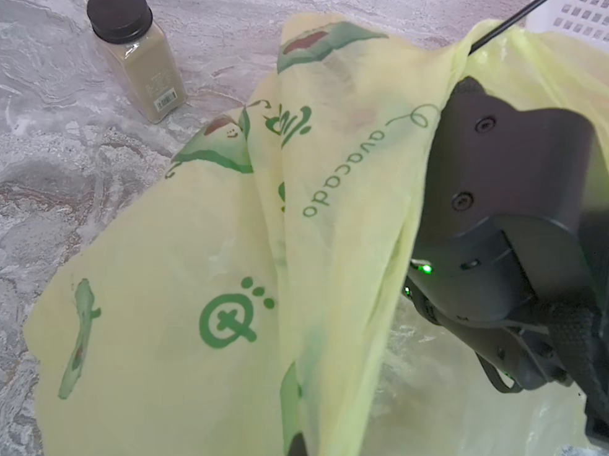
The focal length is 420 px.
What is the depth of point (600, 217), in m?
0.122
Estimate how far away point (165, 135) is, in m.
0.387
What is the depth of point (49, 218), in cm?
35.4
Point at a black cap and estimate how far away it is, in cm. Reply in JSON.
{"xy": [117, 6], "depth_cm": 30.2}
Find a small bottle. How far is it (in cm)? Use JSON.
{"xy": [133, 42], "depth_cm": 31.1}
